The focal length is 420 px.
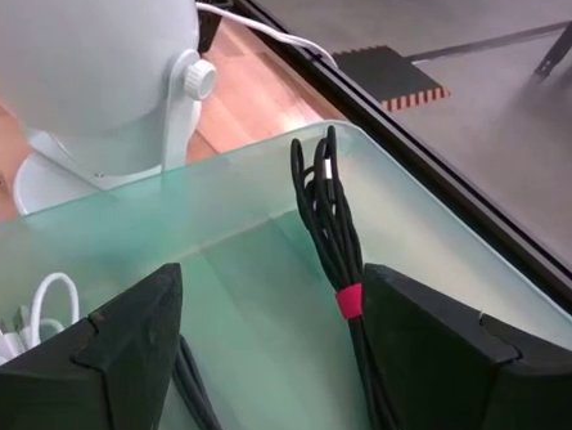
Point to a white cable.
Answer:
(37, 321)

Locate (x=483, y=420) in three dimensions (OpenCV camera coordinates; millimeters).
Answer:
(30, 32, 68)

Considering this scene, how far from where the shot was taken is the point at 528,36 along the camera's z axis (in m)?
2.800

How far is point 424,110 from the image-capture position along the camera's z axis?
1997 millimetres

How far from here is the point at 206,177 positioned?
0.219m

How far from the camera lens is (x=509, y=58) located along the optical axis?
2.529 meters

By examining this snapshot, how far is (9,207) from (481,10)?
130.92 inches

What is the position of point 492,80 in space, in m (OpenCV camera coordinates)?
(1.077, -0.706, 2.313)

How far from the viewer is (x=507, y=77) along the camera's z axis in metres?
2.367

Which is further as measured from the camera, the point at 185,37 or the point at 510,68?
the point at 510,68

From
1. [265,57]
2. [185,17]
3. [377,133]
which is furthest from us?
[265,57]

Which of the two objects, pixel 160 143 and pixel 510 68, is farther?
pixel 510 68

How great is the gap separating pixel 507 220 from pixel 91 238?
0.272 metres

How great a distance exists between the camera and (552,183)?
1843 millimetres

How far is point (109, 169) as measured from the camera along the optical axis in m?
0.218

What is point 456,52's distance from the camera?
8.057 ft

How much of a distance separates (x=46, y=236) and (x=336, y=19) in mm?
2501

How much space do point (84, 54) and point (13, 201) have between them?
0.481 ft
